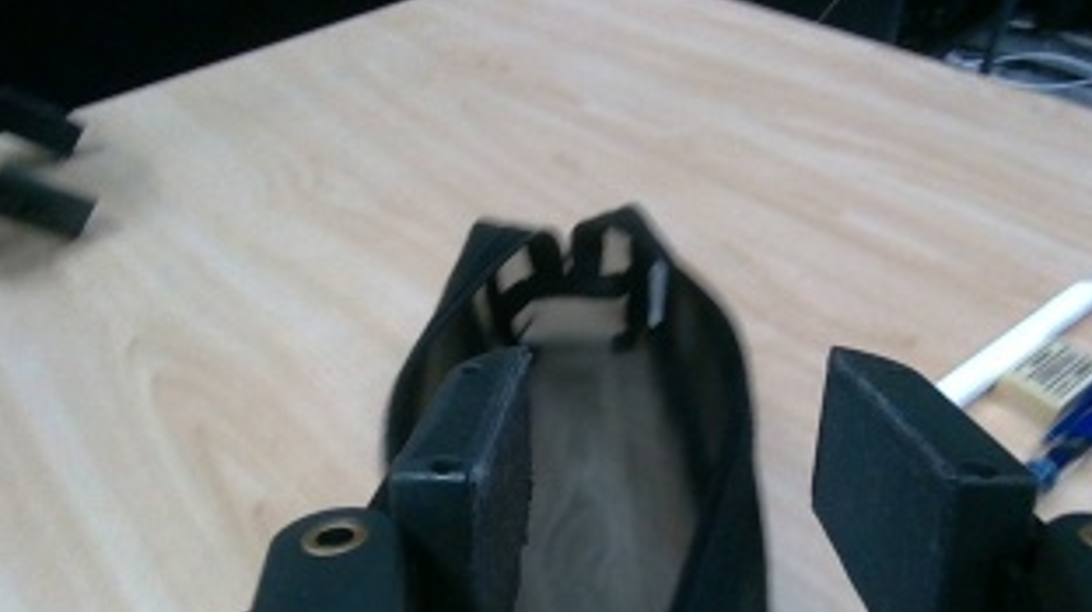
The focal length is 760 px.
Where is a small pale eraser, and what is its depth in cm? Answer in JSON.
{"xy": [1051, 379], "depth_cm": 26.9}
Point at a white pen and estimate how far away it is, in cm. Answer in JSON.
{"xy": [1006, 351], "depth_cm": 28.3}
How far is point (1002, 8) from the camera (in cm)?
150.3
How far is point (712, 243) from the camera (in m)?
0.356
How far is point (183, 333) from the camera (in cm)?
32.2
